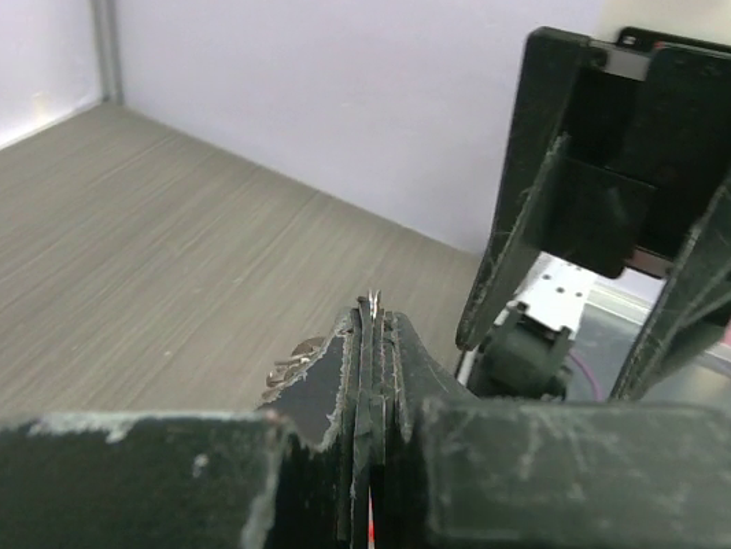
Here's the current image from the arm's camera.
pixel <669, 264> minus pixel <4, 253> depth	-43.0cm
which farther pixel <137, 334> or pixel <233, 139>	Pixel <233, 139>
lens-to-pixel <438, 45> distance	69.7cm
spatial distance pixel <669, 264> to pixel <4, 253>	69.0cm
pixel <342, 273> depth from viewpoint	72.7cm
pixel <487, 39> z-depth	67.0cm
